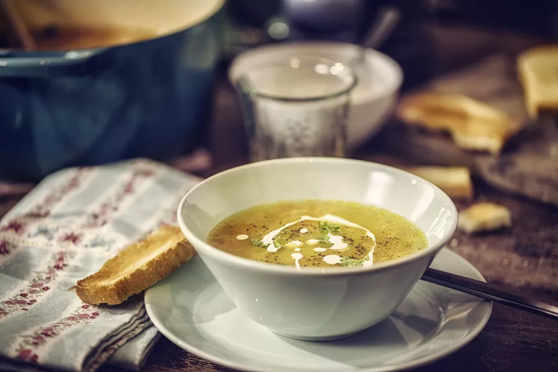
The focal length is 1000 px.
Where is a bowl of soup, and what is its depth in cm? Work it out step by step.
Location: (316, 242)
Edges: (185, 234), (445, 242)
Span in pixels = √((445 - 185)² + (242 - 234)²) = 260 px
True span ≈ 14.7 cm
Distance from the camera = focal length × true span / span in pixels = 1000 × 14.7 / 260 = 56.5 cm
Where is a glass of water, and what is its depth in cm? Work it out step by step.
Location: (297, 107)
Edges: (245, 121), (355, 85)
Span in pixels = √((355 - 245)² + (121 - 85)²) = 116 px
True span ≈ 8.7 cm
Distance from the camera = focal length × true span / span in pixels = 1000 × 8.7 / 116 = 75.0 cm
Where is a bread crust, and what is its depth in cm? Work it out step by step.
Location: (136, 267)
Edges: (81, 299), (185, 240)
Span in pixels = √((185 - 81)² + (299 - 240)²) = 120 px
True span ≈ 7.0 cm
Distance from the camera = focal length × true span / span in pixels = 1000 × 7.0 / 120 = 58.3 cm
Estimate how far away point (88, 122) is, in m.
0.72
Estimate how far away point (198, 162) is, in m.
0.79
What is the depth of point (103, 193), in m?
0.70
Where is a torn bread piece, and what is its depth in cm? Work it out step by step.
Location: (460, 120)
Edges: (399, 104), (514, 134)
Span in pixels = √((514 - 399)² + (134 - 104)²) = 119 px
True span ≈ 9.9 cm
Distance from the camera = focal length × true span / span in pixels = 1000 × 9.9 / 119 = 83.2 cm
